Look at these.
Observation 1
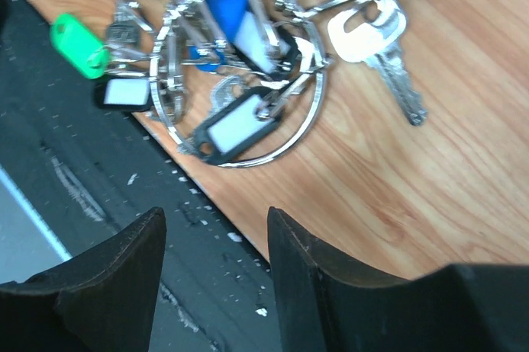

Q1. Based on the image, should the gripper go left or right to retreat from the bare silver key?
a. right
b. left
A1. b

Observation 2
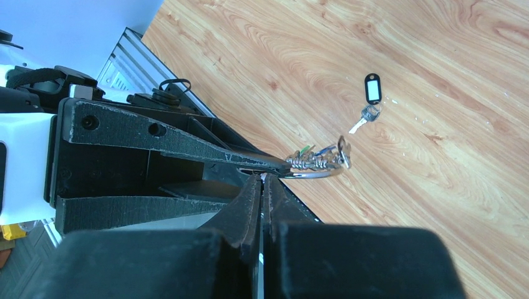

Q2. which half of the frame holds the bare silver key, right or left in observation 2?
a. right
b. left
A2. a

